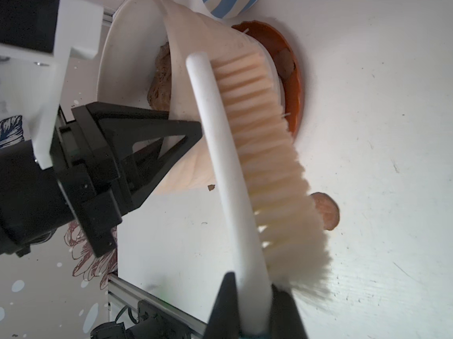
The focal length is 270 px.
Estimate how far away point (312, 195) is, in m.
0.323
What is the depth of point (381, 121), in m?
0.275
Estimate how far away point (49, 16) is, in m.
0.132
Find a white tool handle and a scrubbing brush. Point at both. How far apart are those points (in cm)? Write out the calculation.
White tool handle: at (253, 282), depth ~ 7.6 cm
Scrubbing brush: at (258, 218), depth ~ 8.7 cm
Offset across the image ~ 1.4 cm
Depth offset = 8.7 - 7.6 = 1.1 cm
Distance = sqrt(offset across the image**2 + depth offset**2) = sqrt(1.4**2 + 1.1**2) = 1.8 cm
